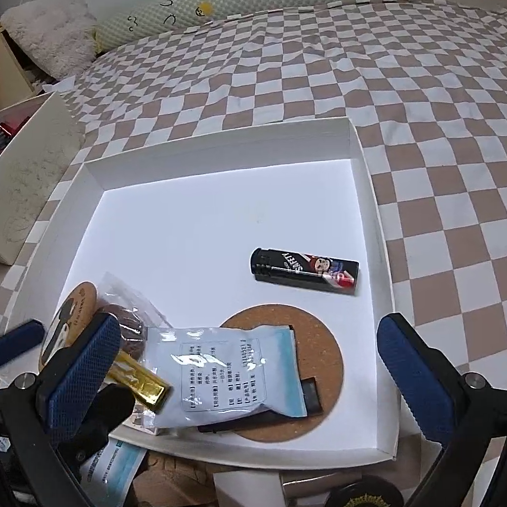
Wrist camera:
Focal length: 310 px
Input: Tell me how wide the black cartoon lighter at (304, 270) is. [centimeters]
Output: It's about 2.5 cm across.
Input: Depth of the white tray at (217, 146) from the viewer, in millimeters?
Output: That's 301 mm.
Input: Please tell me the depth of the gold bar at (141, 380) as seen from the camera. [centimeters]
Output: Roughly 16.0 cm.
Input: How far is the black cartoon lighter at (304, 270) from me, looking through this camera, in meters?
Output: 0.217 m or so.
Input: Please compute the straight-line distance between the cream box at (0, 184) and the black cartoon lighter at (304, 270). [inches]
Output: roughly 15.4 in
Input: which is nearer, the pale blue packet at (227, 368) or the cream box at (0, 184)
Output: The closer one is the pale blue packet.
